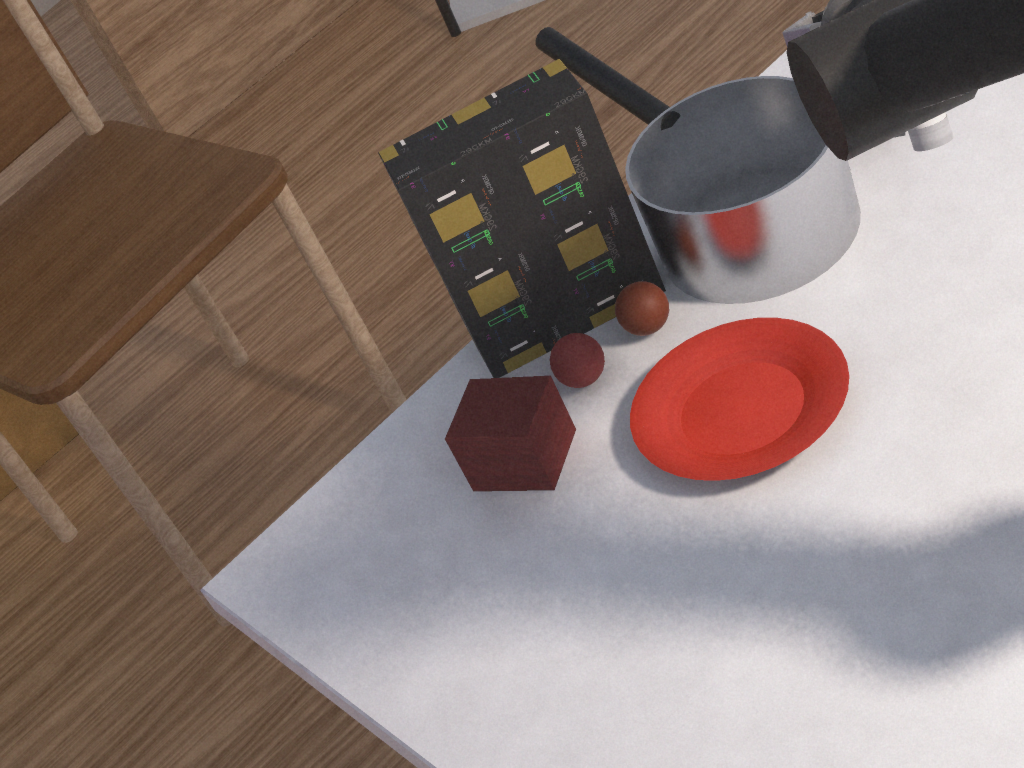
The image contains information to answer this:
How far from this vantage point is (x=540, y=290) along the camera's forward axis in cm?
138.1

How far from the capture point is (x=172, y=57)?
323.6cm

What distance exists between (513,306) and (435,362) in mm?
1188

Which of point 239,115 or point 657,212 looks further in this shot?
point 239,115

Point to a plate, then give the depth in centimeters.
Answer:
(739, 399), 129.6 centimeters

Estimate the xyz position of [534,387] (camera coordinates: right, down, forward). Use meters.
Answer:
(0.017, 0.003, 1.299)

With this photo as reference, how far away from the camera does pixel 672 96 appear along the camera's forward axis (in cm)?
283.8

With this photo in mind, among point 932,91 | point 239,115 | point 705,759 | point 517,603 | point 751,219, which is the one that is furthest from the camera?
point 239,115

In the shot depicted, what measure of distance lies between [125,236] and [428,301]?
0.592m

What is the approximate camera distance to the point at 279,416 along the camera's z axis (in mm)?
2603

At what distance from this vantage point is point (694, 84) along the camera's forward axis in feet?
9.319

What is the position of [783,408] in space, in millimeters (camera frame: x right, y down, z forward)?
(197, 18, 1273)

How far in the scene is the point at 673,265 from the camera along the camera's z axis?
139.1 centimetres

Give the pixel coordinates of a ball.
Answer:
(577, 360)

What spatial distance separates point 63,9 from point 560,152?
2914mm

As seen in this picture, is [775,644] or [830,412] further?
[830,412]

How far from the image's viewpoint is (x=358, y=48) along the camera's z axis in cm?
333.0

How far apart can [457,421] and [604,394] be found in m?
0.127

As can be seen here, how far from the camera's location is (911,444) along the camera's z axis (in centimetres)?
121.0
